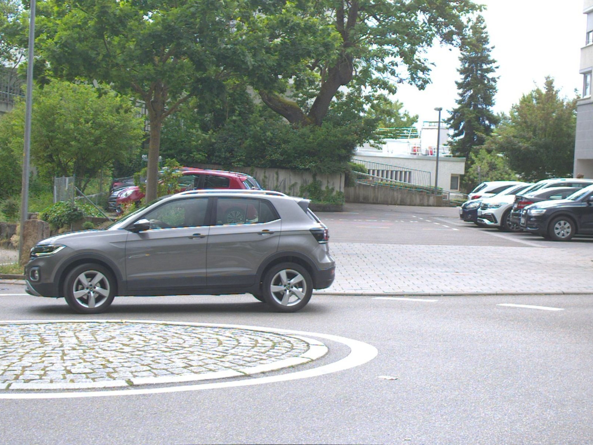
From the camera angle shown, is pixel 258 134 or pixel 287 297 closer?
pixel 287 297

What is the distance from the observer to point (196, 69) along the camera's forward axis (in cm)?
2817

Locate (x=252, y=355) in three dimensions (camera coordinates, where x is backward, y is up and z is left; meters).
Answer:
(-11.54, -1.20, 0.39)

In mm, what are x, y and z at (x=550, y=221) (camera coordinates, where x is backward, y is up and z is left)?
(-33517, 30, -6691)

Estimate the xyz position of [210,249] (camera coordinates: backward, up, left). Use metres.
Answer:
(-16.22, -0.34, 1.10)

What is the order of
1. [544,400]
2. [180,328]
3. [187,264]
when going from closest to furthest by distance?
[544,400]
[180,328]
[187,264]

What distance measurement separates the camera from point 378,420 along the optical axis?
862cm

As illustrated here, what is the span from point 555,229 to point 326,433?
26.0 metres

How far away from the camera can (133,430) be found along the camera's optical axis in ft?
26.8

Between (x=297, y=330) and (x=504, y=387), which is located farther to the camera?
(x=297, y=330)

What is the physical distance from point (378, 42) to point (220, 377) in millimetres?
51469

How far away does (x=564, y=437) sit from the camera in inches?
319

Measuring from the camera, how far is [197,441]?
7790 millimetres

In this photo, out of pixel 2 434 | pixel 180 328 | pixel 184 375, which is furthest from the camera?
pixel 180 328

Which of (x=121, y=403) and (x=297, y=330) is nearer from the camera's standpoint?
(x=121, y=403)

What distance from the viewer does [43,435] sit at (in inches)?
316

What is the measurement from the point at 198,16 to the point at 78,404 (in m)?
17.3

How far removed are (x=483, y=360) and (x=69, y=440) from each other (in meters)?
5.10

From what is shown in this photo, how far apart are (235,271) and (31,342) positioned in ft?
15.3

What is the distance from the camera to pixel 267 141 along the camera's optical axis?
1980 inches

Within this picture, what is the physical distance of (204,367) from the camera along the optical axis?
10789 millimetres

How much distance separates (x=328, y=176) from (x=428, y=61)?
971 centimetres

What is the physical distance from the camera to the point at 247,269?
1631cm
